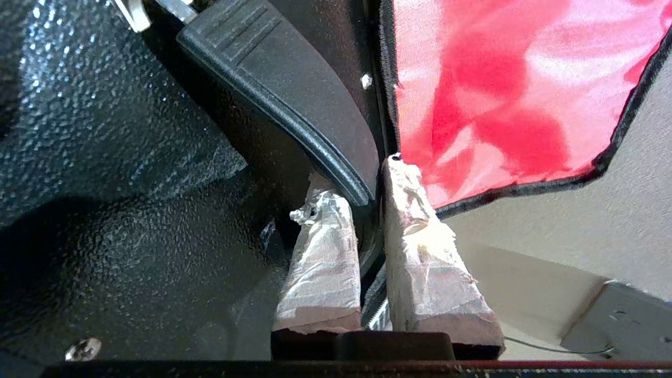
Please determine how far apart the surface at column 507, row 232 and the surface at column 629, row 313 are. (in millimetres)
155 millimeters

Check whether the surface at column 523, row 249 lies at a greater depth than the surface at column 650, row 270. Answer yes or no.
yes

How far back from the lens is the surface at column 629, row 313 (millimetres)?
371 millimeters

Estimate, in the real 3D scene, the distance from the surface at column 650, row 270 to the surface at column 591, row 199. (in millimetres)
100 millimeters

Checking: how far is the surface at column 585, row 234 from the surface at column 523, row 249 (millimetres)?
71 millimeters

